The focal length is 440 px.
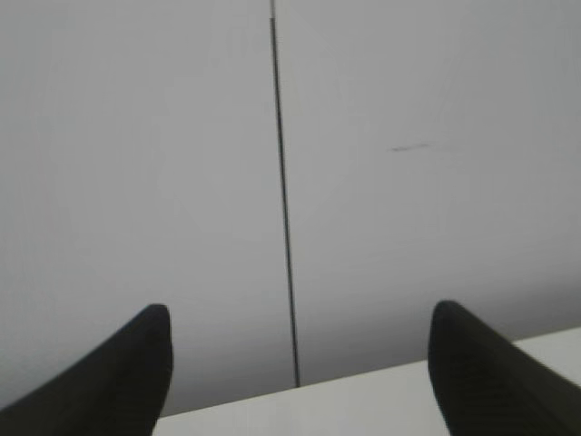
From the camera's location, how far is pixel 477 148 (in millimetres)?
544

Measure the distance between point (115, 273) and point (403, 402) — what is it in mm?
315

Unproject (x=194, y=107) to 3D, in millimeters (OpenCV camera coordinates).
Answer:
(-98, -97, 442)

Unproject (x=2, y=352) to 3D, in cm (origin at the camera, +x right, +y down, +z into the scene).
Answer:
(-30.3, 15.3, 46.7)

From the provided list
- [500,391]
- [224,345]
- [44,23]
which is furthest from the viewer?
[224,345]

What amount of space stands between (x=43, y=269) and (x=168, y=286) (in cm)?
12.3

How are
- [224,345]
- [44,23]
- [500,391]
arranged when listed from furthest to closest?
1. [224,345]
2. [44,23]
3. [500,391]

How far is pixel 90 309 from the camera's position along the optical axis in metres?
0.477

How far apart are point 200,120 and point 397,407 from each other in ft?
1.087

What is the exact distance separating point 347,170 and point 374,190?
4.4 cm

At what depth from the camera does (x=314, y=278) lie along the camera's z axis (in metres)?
0.540

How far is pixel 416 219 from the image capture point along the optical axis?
1.812 ft

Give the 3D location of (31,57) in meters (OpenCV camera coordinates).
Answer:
(-0.230, -0.130, 0.395)

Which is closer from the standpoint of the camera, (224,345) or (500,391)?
(500,391)

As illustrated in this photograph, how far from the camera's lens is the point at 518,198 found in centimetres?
58.6

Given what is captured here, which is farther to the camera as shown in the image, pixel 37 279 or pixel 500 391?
pixel 37 279

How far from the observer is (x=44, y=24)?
39.0 cm

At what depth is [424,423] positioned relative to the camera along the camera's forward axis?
396mm

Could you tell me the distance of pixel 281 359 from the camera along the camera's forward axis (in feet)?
1.852

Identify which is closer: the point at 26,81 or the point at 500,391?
the point at 500,391

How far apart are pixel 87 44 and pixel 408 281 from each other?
17.74 inches

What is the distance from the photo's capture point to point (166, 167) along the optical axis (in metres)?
0.453

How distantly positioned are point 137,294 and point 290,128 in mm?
244
